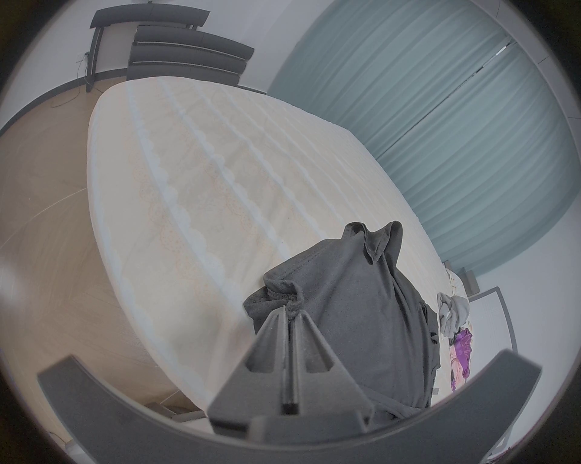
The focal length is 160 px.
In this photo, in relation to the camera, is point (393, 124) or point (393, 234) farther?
point (393, 124)

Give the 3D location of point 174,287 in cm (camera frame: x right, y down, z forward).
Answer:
(-9.3, 4.5, 10.4)

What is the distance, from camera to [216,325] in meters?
0.107

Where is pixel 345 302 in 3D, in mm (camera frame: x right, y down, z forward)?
(69, 88, 179)

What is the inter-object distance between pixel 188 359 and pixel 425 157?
1760 millimetres

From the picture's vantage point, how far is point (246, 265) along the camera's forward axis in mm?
146

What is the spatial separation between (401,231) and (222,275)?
30.6 cm

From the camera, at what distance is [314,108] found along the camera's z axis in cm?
145.1

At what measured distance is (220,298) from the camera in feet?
0.391

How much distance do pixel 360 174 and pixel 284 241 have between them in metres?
0.480

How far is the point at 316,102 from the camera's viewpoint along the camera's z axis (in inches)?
55.32

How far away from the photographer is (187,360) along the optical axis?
0.276 ft

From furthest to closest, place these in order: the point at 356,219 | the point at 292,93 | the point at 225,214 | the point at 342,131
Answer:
the point at 292,93 → the point at 342,131 → the point at 356,219 → the point at 225,214

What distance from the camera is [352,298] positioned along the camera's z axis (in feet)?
0.618

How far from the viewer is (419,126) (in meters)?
0.948

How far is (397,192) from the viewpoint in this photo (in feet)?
3.078

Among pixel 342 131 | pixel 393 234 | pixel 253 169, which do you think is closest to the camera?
pixel 253 169

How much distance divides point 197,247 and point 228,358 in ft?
0.320

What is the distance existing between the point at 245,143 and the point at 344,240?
0.751 feet

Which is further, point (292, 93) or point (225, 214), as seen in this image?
point (292, 93)

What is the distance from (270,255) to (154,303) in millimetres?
117

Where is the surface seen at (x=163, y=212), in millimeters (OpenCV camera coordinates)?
(-119, -18, 122)

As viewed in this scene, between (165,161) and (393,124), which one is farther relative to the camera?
(393,124)
